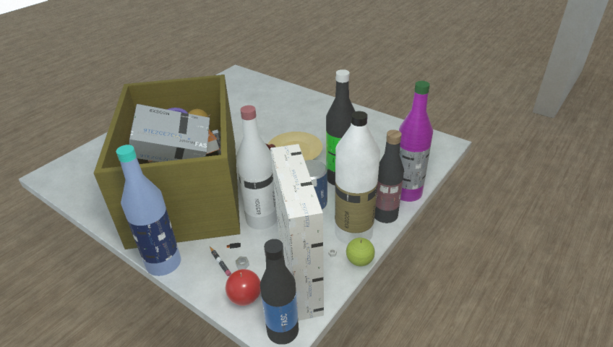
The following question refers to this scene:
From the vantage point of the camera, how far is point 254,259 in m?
0.99

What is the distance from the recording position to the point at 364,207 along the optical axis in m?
0.94

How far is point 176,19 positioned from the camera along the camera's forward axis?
4.08 meters

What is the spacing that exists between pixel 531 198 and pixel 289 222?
1.75 meters

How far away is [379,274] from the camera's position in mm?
1777

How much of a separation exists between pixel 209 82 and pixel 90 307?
1.05 metres

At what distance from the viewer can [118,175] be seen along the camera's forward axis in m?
0.90

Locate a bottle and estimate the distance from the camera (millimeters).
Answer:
[356,181], 897 millimeters

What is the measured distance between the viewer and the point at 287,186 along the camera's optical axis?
75.7 cm

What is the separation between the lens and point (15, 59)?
3498mm

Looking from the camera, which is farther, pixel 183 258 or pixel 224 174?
pixel 183 258

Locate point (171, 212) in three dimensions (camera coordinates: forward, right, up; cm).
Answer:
(98.0, -29.1, -8.5)

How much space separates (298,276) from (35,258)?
5.201 ft

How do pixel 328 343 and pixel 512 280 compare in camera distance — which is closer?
pixel 328 343

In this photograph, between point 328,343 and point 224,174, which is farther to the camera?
point 328,343

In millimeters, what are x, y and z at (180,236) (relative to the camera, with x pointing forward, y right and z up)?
(1025, -285, -141)

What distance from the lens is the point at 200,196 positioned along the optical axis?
96.5cm

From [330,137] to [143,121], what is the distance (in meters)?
0.42
